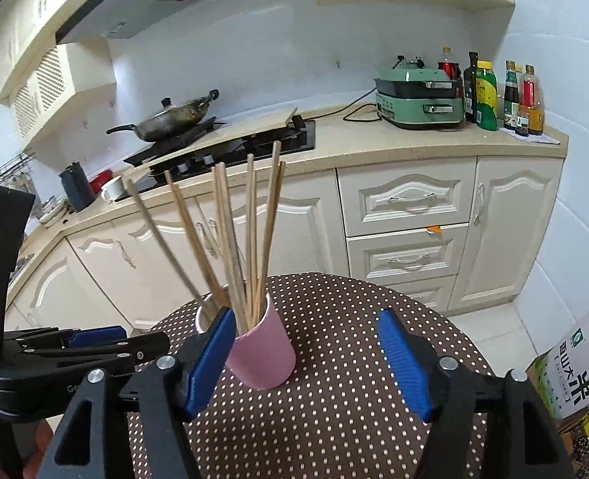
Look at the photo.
How far does the camera sit from pixel (333, 467)? (Unit: millimeters) Tell me briefly.
In camera coordinates, pixel (333, 467) has a depth of 174 mm.
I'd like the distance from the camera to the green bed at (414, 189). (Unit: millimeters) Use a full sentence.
I can't answer that: there isn't a green bed in the photo.
Check whether the distance from the camera to the cup at (265, 354) is below 180 mm.
No
